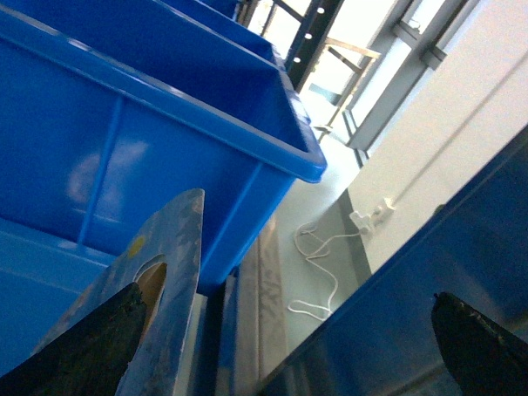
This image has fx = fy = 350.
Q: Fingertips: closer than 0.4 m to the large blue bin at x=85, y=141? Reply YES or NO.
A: YES
